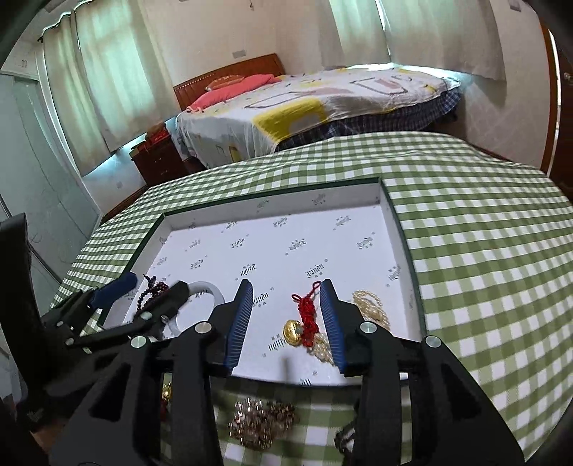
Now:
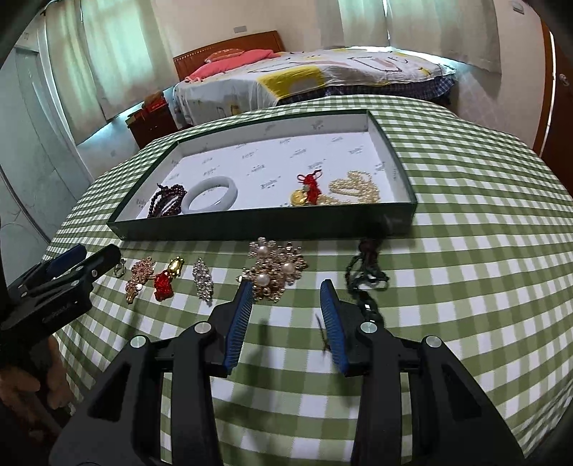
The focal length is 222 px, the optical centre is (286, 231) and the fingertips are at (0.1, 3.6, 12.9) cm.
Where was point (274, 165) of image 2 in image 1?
[267, 266]
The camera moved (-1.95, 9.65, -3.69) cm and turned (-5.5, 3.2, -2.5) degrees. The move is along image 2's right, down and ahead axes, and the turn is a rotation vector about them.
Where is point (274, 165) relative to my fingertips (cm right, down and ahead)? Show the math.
Same point in image 1: (267, 266)
Lens distortion: small
With the camera's turn undone = (267, 266) rotated by (5.5, -3.2, 2.5) degrees = (254, 243)
Shift in y = 243 - 165 = 78 px
Pixels from centre = 243 - 231 = 12 px
Depth = (focal length * move down - pixels from centre * move ahead) / shift = (222 * 9.65 - 12 * (-3.69)) / 78 = (2142.3 - (-44.28)) / 78 = 2186.58 / 78 = 28.0 cm
Right of the camera ~ -1.6 cm
Down from the camera ~ -8.6 cm
From the fingertips = (right, down, depth) - fingertips = (-1.6, -8.6, 28.0) - (0.1, 3.6, 12.9) = (-1.7, -12.2, 15.1) cm
Would closing now pinch that exact spot? no
